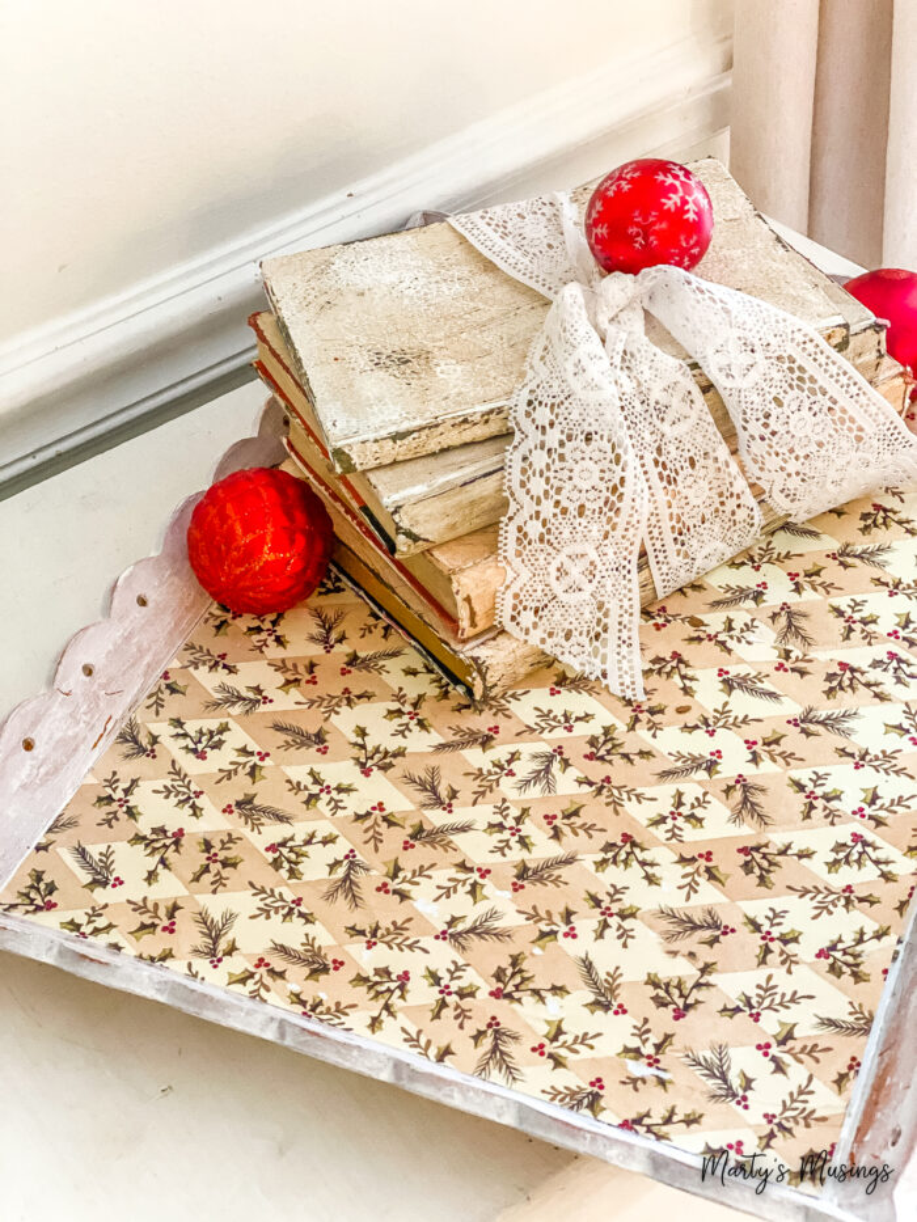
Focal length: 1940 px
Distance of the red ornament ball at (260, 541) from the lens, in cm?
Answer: 83.5 centimeters
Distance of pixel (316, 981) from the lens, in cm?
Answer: 73.4 centimeters
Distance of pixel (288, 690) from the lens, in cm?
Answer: 83.5 centimeters
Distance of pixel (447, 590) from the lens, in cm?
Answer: 80.2 centimeters
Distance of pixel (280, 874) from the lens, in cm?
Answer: 76.7 centimeters
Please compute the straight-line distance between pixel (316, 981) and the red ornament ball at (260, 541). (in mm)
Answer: 201 millimeters
